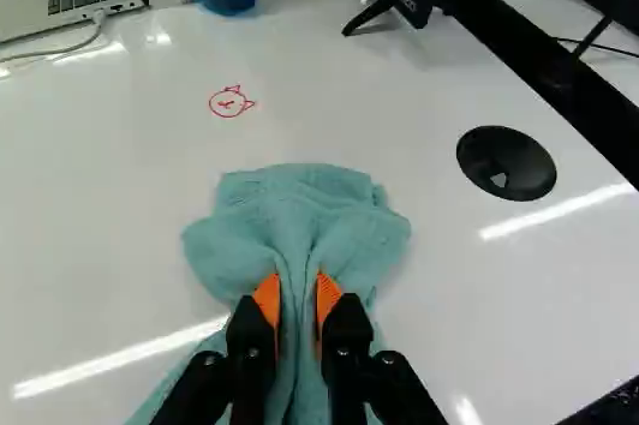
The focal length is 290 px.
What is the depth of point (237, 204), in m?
0.23
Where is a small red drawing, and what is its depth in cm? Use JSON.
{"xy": [230, 103], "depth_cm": 30.8}
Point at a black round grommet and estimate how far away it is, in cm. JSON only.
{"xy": [507, 162], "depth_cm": 26.6}
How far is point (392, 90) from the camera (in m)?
0.32
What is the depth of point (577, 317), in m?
0.20
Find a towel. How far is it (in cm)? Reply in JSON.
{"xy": [296, 219], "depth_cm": 21.6}
